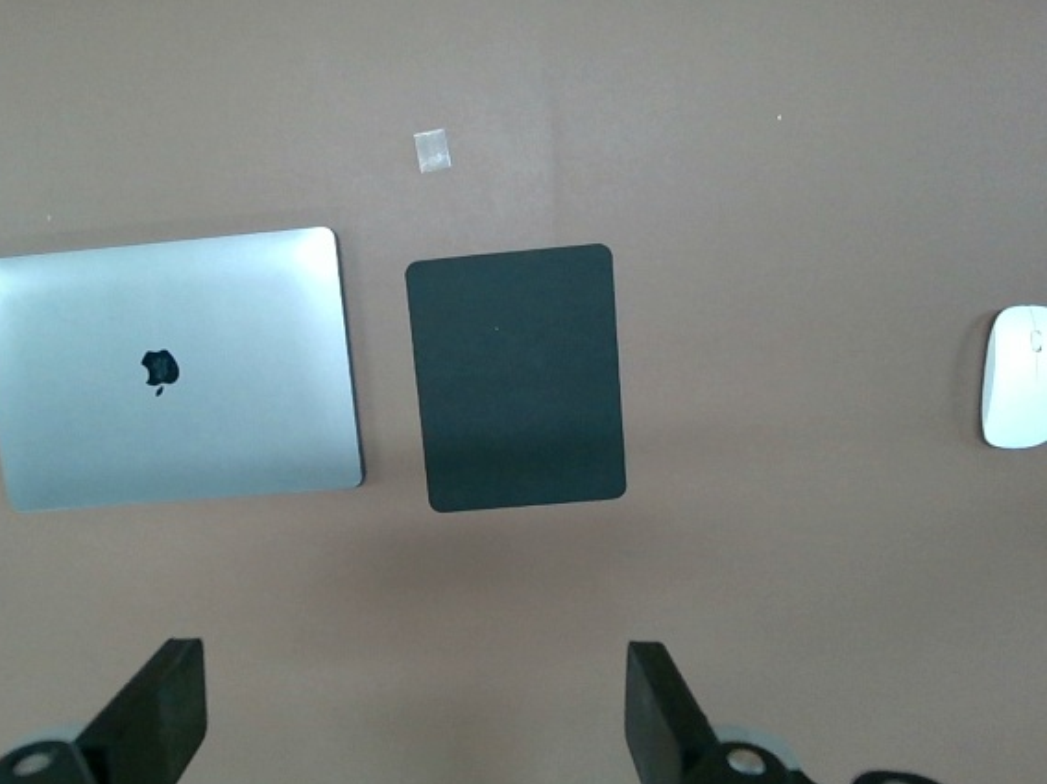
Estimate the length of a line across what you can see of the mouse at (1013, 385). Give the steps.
True span ≈ 11.2 cm
Opposite edges: (1013, 307), (1013, 447)
Apparent span = 447 - 307 = 140 px
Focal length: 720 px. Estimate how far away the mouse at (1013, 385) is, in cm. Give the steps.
Depth = focal length · true span / apparent span = 720 · 11.2 / 140 = 57.6 cm
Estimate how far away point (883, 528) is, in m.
0.59
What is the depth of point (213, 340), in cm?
57.7
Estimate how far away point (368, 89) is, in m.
0.55
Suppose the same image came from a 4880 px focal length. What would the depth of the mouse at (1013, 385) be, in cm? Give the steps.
Depth = focal length · true span / apparent span = 4880 · 11.2 / 140 = 390.4 cm
